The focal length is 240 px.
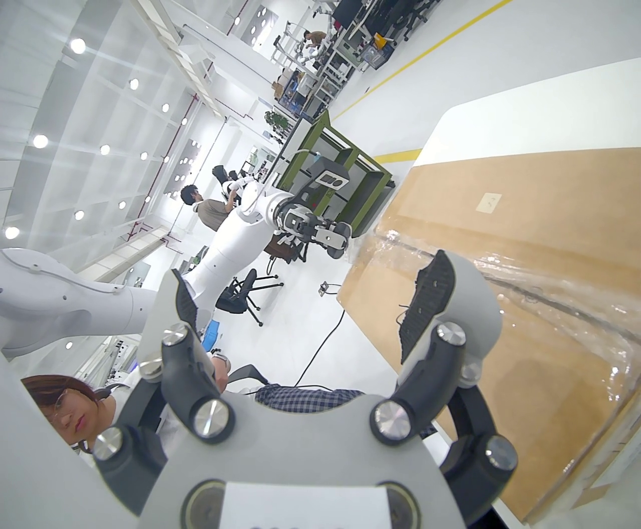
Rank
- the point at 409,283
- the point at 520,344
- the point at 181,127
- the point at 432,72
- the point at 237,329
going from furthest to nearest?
the point at 181,127
the point at 237,329
the point at 432,72
the point at 409,283
the point at 520,344

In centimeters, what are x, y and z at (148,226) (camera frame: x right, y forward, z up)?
(-390.4, 564.6, 65.1)

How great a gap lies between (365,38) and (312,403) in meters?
4.301

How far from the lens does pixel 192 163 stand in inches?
218.77

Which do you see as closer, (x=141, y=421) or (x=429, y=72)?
(x=141, y=421)

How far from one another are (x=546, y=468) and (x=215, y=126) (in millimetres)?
6603

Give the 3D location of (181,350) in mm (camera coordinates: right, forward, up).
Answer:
(-42, 76, -31)

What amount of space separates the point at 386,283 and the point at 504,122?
1.402ft

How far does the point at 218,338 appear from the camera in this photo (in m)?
4.284

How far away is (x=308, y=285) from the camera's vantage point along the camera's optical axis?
91.72 inches

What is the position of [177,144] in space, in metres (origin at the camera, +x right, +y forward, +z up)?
(-3.100, 5.418, 2.523)

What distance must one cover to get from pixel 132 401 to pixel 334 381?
1.551m

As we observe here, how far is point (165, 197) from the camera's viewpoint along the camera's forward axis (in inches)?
219.80

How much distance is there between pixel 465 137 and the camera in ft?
1.657

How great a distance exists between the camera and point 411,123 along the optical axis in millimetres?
1982

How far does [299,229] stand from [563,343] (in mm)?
345

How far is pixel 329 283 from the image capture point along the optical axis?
2.018 m

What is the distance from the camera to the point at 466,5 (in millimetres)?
2013

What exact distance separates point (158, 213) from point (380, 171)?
5.709 meters

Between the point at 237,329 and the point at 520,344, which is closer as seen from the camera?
the point at 520,344

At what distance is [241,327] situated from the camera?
11.529ft

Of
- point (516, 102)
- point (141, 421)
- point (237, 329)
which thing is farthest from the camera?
point (237, 329)

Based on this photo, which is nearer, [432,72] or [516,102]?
[516,102]
